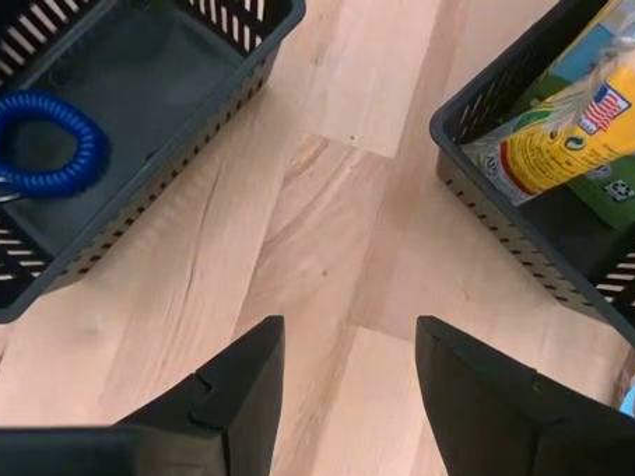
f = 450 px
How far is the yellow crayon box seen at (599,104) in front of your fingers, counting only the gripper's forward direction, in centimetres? 3.9
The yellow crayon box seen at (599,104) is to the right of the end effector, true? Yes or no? Yes
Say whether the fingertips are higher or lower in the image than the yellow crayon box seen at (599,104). Lower
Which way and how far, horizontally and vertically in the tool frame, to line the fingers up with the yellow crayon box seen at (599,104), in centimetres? right 7.1 and up 5.1
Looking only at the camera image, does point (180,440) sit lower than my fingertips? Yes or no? Yes
